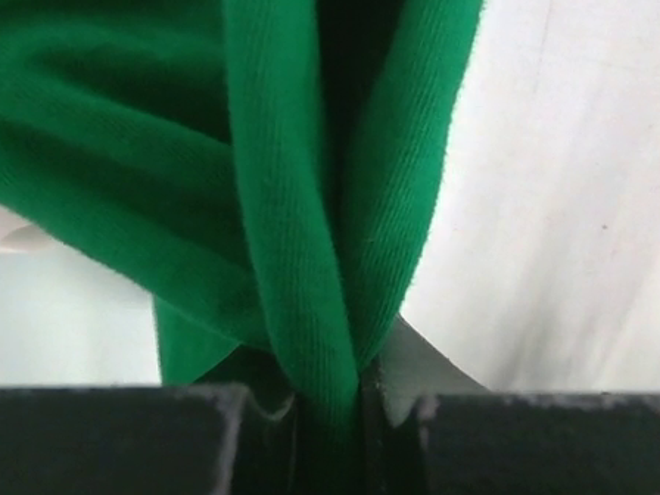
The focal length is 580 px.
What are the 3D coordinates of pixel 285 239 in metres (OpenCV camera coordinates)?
(-0.006, -0.001, 0.083)

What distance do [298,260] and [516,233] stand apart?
36.6 centimetres

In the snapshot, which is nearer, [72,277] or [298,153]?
[298,153]

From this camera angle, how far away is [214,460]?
0.033 m

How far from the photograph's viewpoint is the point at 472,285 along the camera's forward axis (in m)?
0.427

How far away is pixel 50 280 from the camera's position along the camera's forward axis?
0.288 meters

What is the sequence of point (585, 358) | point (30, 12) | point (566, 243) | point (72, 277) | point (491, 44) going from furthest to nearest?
point (585, 358) → point (566, 243) → point (491, 44) → point (72, 277) → point (30, 12)

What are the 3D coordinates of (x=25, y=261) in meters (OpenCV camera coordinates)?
(-0.145, 0.006, 0.278)

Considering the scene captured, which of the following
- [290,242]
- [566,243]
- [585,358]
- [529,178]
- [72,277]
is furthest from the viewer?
[585,358]

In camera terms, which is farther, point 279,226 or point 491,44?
point 491,44

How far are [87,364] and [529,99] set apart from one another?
0.309 m

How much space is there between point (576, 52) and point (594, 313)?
0.846 feet

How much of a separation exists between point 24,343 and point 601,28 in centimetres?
38.7

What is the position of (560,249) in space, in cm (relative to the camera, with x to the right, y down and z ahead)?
(18.4, 0.2, 45.2)

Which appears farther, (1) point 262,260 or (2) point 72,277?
(2) point 72,277

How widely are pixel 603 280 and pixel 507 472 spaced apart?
1.714 ft

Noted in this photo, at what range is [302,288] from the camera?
8.3 centimetres

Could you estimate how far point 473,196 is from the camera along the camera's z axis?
0.383 m

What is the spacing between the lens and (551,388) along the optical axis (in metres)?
0.550

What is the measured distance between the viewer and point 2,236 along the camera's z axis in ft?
0.765

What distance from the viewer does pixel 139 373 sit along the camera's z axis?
33.9cm

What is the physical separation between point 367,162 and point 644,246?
494 millimetres

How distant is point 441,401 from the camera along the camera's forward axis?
0.034m
